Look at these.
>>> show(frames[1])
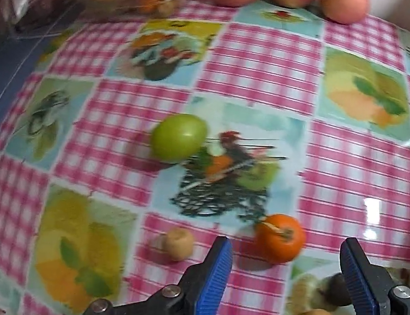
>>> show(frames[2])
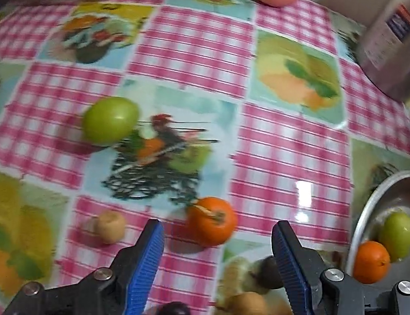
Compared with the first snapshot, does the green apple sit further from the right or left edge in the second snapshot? right
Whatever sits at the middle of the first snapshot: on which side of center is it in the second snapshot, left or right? left
